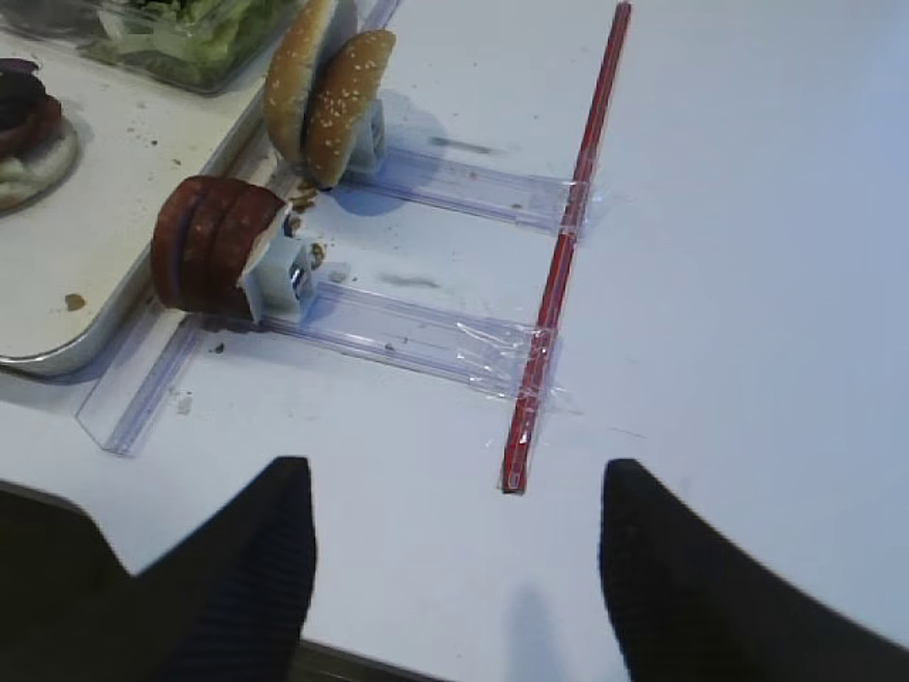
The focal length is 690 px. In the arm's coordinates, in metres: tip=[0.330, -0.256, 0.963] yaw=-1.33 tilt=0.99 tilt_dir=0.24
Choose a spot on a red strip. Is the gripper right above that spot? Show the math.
Red strip: at (568, 242)
Where the gripper would land: (451, 672)
Offset right in the picture ≈ 0.065 m
Offset up in the picture ≈ 0.213 m
Picture right, in the arm's axes = (cos(yaw), sin(yaw)) = (cos(-1.33), sin(-1.33)) = (0.238, -0.971)
Picture up, in the arm's axes = (-sin(yaw), cos(yaw)) = (0.971, 0.238)
Move = offset right * picture right + offset up * picture up = 0.065 * (0.238, -0.971) + 0.213 * (0.971, 0.238) = (0.222, -0.012) m
New position = tip + move = (0.330, -0.256) + (0.222, -0.012) = (0.552, -0.268) m
Length of the move = sqrt(0.222^2 + (-0.012)^2) = 0.222 m
Lined up (within 0.02 m)? 0.222 >= 0.02, so no
